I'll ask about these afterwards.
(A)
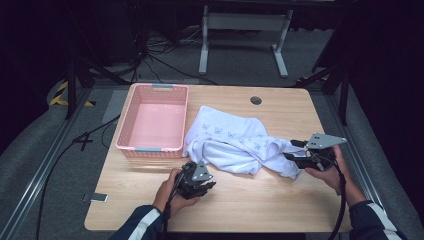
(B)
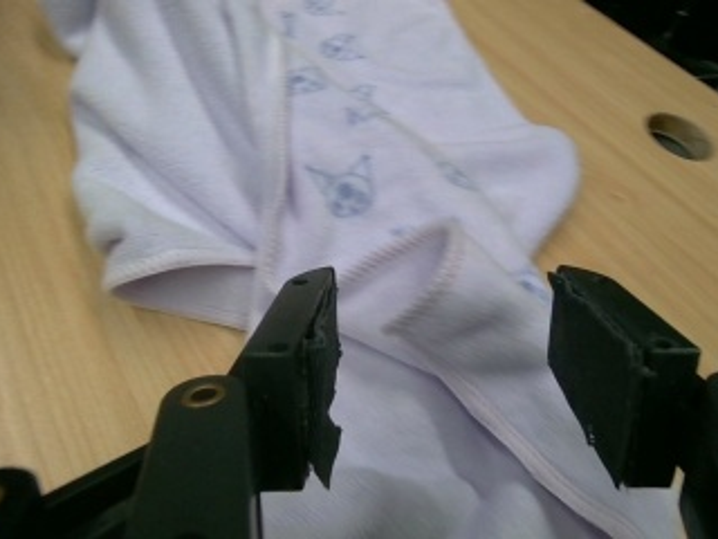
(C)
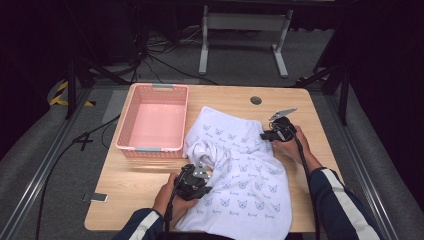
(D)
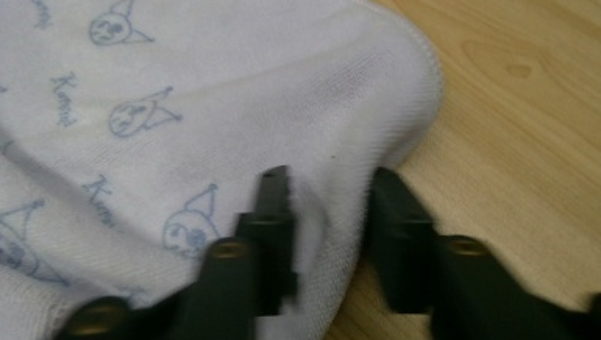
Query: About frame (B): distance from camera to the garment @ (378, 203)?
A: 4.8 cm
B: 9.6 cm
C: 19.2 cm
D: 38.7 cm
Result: C
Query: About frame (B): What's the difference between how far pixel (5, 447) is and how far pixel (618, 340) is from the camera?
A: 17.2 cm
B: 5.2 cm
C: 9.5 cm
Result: C
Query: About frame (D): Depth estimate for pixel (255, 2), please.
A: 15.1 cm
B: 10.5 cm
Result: A
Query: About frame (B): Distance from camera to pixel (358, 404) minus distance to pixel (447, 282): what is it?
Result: 3.1 cm
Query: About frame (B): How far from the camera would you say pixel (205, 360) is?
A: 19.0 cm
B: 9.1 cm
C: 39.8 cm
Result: A
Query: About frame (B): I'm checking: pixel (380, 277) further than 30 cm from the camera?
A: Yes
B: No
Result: B
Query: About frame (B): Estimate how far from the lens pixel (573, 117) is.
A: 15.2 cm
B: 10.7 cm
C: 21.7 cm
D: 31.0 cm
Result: D
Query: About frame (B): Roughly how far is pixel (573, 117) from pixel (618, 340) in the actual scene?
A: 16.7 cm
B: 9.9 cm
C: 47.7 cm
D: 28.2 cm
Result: D
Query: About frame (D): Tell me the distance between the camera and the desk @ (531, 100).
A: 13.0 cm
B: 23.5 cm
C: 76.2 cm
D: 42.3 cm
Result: A
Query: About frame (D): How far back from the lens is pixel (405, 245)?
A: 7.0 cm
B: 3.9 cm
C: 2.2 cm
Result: A
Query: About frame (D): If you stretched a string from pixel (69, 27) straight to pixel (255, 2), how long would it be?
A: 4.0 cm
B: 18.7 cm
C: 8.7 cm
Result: C
